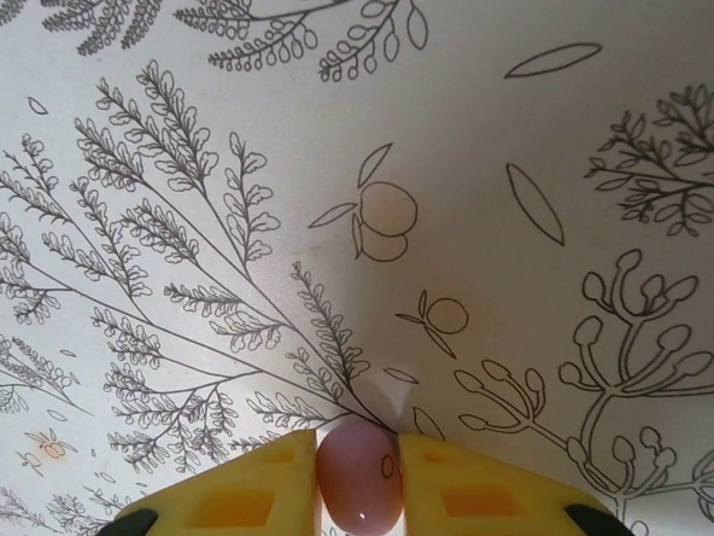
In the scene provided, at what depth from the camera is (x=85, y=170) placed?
9.0 cm

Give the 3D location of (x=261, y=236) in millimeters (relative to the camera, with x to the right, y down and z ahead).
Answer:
(-17, -6, 83)

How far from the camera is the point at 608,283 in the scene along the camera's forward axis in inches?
2.68

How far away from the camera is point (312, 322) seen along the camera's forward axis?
8.8cm

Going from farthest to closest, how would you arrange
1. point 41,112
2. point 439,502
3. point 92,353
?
point 92,353
point 41,112
point 439,502

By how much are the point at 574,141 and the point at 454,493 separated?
0.174ft

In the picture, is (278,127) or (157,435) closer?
(278,127)

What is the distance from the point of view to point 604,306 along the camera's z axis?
7.0cm

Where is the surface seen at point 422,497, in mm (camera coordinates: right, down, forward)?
(9, 32, 66)

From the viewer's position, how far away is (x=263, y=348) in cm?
9.5

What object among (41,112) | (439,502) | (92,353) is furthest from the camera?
(92,353)

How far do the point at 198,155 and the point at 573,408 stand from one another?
0.251ft

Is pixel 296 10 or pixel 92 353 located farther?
pixel 92 353

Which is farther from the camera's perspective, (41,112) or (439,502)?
(41,112)

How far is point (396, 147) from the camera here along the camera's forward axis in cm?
7.0

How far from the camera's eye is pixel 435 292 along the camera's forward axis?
77 mm

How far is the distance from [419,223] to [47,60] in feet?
0.233

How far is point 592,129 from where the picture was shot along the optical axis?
61 millimetres

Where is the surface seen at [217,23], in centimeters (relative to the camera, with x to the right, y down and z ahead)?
(-2.1, -3.6, 7.0)

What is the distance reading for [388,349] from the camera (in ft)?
0.279

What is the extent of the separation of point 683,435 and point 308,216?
2.75 inches

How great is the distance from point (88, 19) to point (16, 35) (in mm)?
17
